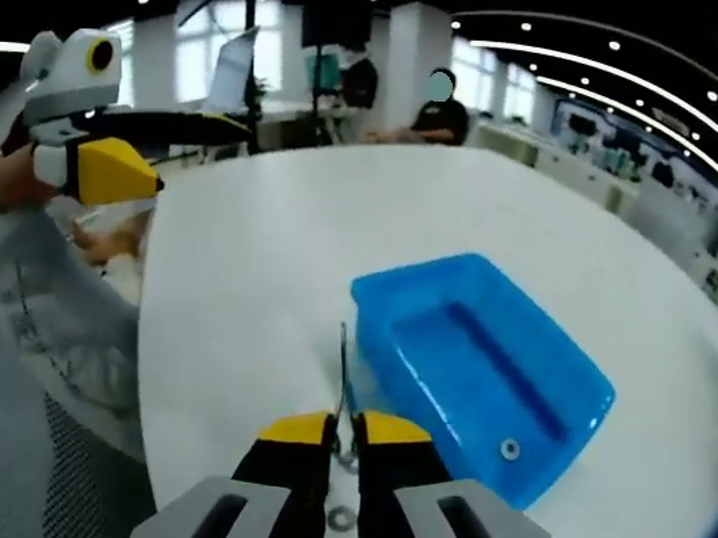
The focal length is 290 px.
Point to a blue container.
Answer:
(480, 373)

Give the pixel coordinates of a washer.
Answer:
(340, 518)

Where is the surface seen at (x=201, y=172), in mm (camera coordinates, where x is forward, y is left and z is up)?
(540, 346, 215)

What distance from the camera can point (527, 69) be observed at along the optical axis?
400.4 cm

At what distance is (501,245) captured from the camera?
0.37m

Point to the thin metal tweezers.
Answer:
(343, 366)

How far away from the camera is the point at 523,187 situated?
0.65m

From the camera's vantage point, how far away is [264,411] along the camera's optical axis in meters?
0.16

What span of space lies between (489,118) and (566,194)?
4.93 meters

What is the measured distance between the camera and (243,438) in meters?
0.14

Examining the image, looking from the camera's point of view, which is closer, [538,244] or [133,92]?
[538,244]

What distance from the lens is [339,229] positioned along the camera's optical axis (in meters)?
0.36

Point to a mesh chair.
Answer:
(26, 373)

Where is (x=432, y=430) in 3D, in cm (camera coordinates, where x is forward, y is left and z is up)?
(12.8, -3.9, -8.3)

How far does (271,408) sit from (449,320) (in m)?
0.16

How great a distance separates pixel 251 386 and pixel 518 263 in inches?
13.16

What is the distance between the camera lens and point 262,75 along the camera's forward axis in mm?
2916

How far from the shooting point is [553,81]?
3980 mm

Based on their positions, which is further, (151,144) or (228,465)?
(151,144)

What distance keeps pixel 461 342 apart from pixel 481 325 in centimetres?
2.6

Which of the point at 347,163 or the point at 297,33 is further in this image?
the point at 297,33
